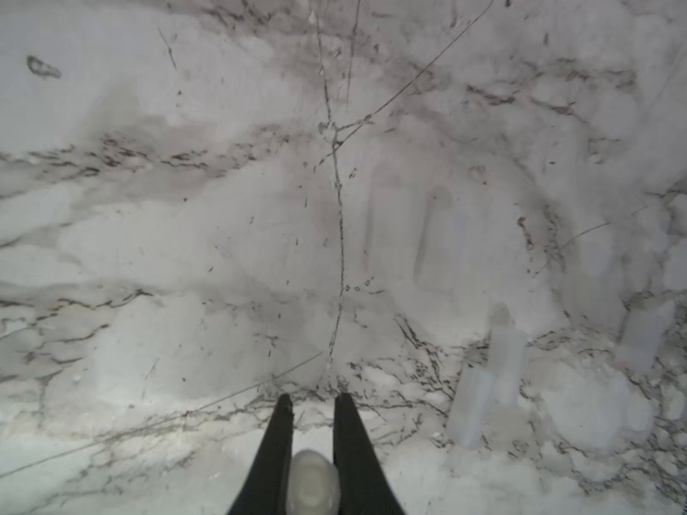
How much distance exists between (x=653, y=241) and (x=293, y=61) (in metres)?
0.250

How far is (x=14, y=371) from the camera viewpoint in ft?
0.283

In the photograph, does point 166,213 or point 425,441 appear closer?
point 166,213

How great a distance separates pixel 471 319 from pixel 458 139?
0.085 metres

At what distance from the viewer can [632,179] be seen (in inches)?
7.61

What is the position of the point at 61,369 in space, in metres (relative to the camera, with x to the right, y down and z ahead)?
(-0.097, 0.036, 0.091)

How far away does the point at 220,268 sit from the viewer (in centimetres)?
10.8

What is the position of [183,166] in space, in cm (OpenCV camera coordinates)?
(-5.8, -3.1, 9.9)

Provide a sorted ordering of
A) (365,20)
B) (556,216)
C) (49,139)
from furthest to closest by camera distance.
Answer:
(556,216), (365,20), (49,139)

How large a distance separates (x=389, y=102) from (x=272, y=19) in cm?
5.6

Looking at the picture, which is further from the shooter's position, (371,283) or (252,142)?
(371,283)

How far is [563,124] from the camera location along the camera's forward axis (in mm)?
167

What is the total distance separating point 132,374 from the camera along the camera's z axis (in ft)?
0.327

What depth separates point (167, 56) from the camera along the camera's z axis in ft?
0.307

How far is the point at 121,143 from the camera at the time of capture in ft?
0.299

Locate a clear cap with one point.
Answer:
[312,482]

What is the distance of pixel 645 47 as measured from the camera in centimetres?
18.5
